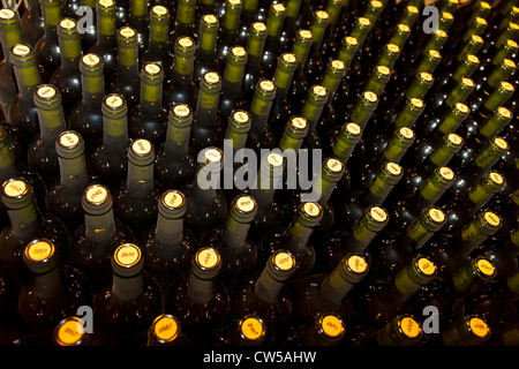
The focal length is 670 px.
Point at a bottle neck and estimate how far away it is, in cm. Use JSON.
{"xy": [49, 284], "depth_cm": 59.9}
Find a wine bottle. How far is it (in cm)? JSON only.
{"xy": [97, 235], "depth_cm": 63.3}
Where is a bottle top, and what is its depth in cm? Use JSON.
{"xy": [40, 256], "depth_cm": 56.7}
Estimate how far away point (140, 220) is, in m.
0.69
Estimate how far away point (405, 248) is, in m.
0.73
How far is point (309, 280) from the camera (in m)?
0.71
